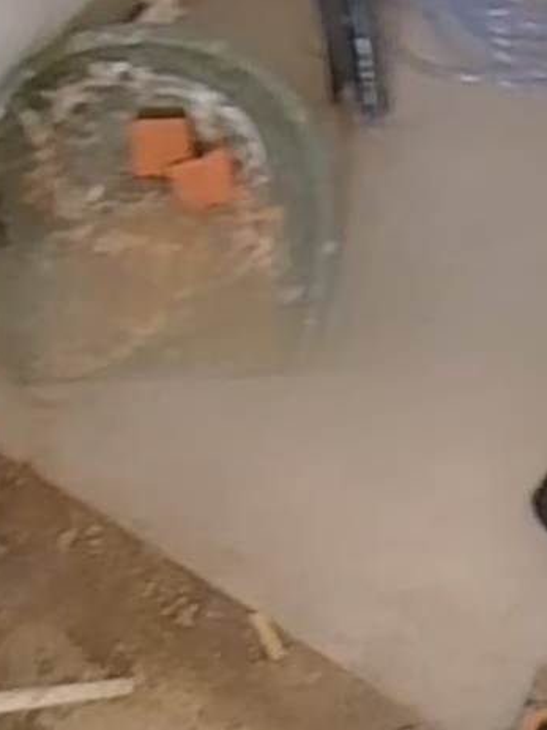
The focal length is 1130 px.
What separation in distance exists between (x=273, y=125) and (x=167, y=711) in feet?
2.435

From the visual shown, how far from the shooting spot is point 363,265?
58.82 inches

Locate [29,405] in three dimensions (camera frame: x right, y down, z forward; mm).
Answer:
(-303, 55, 1442)

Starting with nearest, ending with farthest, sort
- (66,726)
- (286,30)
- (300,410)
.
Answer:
(66,726), (300,410), (286,30)

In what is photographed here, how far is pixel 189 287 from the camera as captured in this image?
59.42 inches

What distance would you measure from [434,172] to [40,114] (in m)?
0.517

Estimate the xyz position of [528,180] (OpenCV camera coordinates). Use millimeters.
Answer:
(346, -243, 1566)

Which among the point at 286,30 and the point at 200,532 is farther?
the point at 286,30

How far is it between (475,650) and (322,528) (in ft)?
0.816

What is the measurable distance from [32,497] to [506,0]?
38.61 inches

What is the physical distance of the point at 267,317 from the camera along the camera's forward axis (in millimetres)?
1479

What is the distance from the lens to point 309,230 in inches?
58.40

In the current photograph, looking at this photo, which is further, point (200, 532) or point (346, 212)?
point (346, 212)

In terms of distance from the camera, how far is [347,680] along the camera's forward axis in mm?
1244

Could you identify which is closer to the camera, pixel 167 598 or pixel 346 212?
pixel 167 598

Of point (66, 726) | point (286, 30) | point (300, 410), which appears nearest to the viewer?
point (66, 726)

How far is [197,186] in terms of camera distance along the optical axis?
1560 mm

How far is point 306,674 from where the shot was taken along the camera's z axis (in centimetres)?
126.0

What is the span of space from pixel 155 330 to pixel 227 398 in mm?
130

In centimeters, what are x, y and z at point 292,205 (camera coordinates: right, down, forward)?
(2.7, -19.6, 149.1)

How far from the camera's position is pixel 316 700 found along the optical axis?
1247 mm

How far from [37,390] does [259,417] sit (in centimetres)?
27.9

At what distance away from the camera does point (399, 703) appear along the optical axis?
1.225 meters
